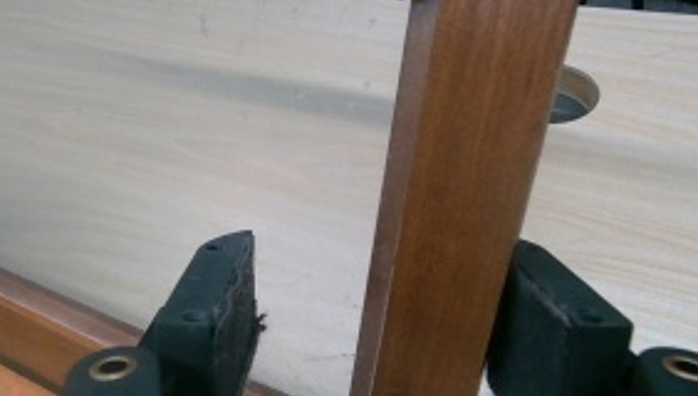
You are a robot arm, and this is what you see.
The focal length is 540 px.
the spot at pixel x=488, y=352 depth (from camera) (inches): 3.4
nearer item, the spot at pixel x=308, y=233 vs the spot at pixel x=506, y=365: spot at pixel x=506, y=365
closest to lens, the spot at pixel x=181, y=90 or the spot at pixel x=33, y=211: spot at pixel x=33, y=211
the spot at pixel x=115, y=214 camera depth (inches): 10.0
distance from camera to the spot at pixel x=154, y=288 (inches): 8.7
